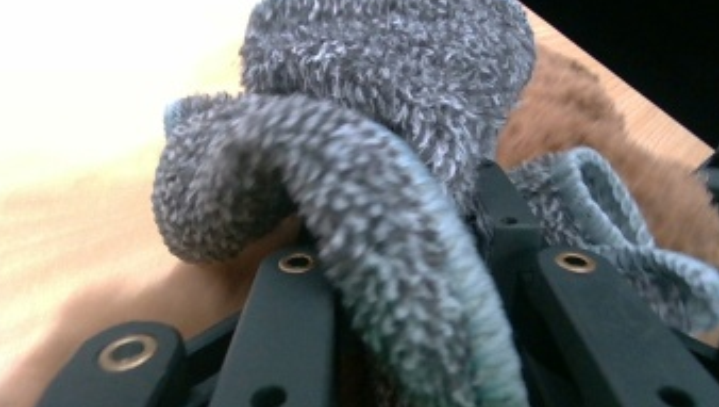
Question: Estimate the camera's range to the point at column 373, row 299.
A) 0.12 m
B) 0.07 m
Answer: B)

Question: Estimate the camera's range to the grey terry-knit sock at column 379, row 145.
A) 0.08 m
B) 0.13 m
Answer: A)

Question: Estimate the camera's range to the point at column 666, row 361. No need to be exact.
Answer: 0.05 m.

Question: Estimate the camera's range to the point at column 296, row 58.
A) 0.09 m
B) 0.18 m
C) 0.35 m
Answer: A)

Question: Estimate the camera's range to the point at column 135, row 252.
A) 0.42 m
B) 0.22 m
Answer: B)

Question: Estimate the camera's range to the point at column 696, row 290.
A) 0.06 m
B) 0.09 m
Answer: B)

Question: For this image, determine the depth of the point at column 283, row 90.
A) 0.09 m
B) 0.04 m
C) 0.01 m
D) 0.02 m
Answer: A)

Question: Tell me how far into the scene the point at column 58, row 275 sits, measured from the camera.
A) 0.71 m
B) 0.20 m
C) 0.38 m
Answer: B)

